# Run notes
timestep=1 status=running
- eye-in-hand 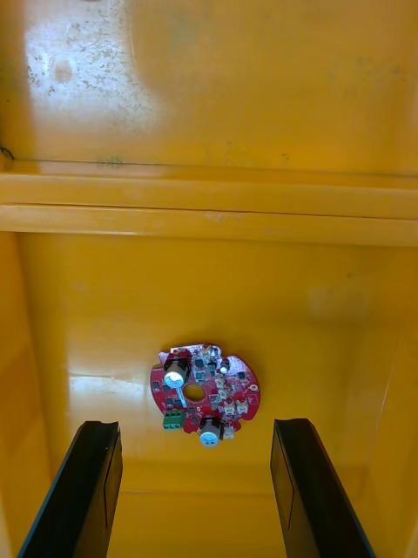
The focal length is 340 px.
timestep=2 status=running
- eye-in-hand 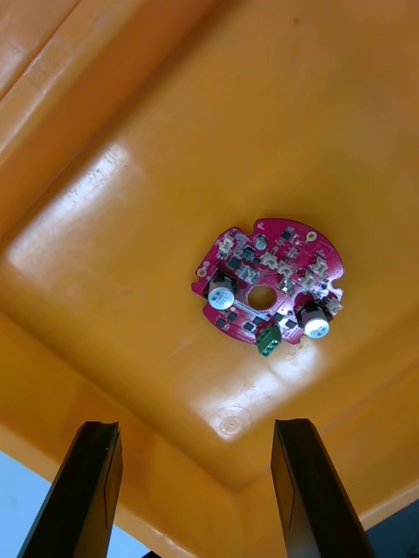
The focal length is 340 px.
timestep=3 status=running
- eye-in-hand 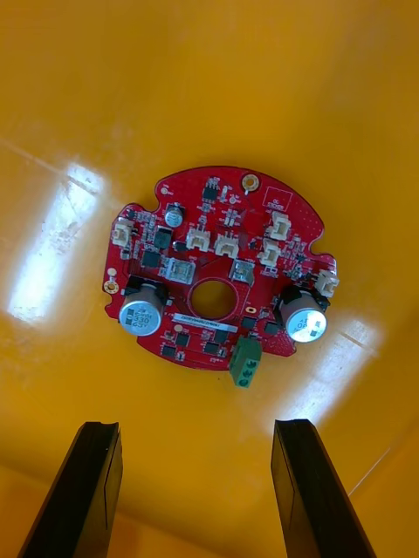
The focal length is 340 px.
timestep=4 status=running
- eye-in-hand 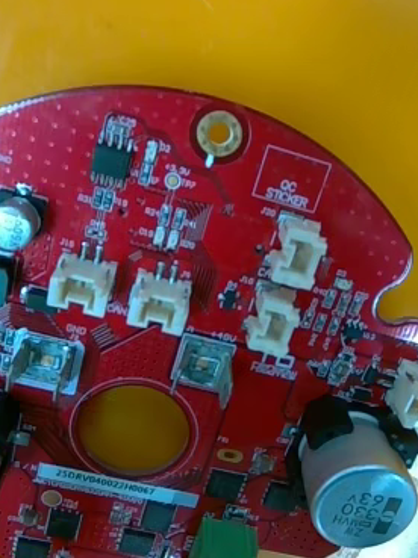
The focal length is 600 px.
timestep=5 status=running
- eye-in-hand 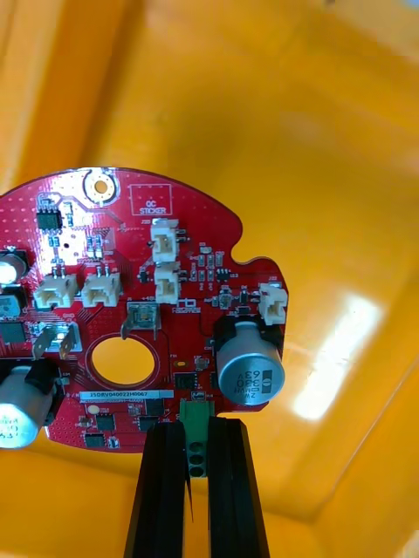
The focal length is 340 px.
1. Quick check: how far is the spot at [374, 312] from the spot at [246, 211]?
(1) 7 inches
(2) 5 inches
2
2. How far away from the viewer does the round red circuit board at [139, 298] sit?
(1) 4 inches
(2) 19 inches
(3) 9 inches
1
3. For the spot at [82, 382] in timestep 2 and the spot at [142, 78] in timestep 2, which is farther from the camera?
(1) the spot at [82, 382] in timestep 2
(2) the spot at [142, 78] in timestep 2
1
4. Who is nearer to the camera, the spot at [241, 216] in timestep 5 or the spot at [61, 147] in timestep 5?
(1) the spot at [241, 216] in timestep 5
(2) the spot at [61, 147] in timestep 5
2
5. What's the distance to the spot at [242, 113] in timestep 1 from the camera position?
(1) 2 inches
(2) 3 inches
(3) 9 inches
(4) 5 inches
3
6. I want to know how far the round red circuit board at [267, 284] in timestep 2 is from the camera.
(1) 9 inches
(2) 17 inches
1
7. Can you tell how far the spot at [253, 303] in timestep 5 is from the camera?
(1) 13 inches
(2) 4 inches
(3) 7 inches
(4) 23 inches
2
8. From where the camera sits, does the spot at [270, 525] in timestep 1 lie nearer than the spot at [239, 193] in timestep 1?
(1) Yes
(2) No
2
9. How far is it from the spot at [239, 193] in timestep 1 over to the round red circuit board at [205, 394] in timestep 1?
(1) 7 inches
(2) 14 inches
1
